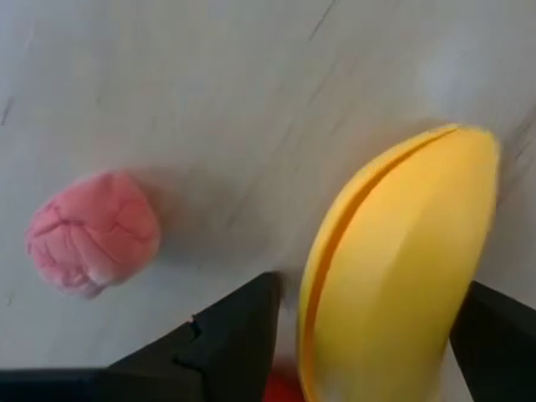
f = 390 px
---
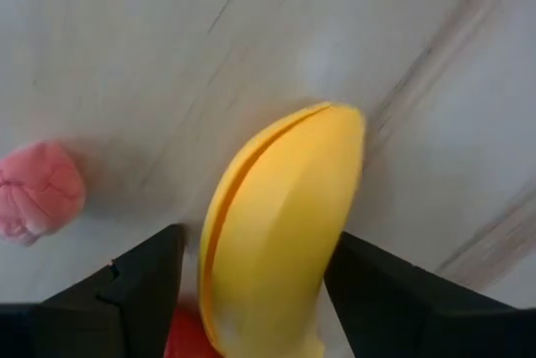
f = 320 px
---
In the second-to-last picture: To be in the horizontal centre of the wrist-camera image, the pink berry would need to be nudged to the right.
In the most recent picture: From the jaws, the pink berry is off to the left as seen in the photo.
